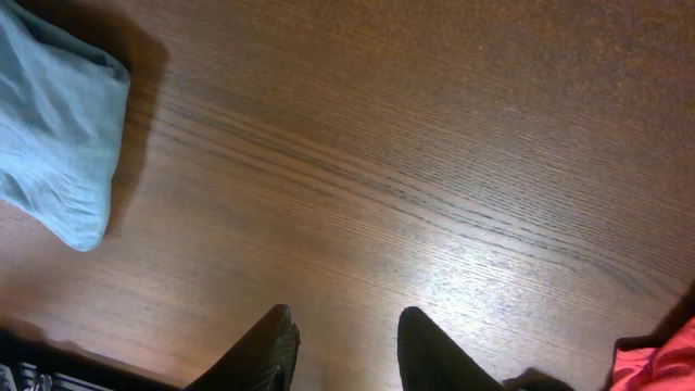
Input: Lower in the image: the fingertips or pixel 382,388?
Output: pixel 382,388
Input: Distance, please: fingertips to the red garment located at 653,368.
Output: around 12.4 in
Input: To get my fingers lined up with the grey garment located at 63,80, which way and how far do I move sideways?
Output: 6.8 in left
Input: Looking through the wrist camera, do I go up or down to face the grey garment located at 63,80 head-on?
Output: up
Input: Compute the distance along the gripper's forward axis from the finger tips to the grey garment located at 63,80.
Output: around 5.9 in
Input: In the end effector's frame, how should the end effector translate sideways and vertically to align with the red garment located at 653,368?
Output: 9.4 in right and 6.5 in down
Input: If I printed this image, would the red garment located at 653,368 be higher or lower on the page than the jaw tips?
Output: lower
